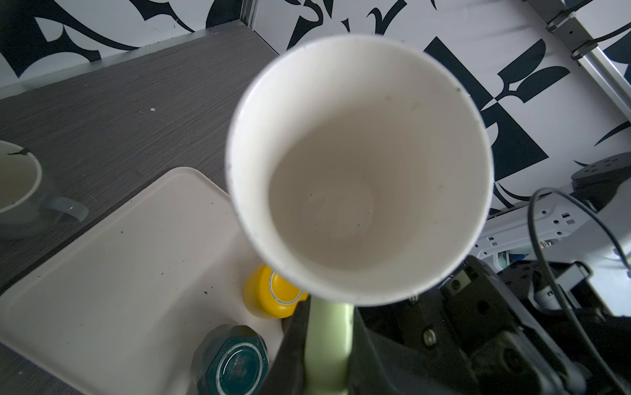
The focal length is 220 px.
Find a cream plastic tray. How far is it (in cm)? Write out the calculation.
Location: (110, 316)
Edge pixels: (87, 231), (189, 373)
Span in the image = √((189 − 87)² + (373 − 231)²) = 175 px
True span ≈ 22.6 cm
Distance = focal length × true span ÷ span in the image = 220 × 22.6 ÷ 175 = 28.4 cm
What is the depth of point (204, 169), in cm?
42.4
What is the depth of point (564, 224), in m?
0.316
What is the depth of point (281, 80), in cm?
6.9
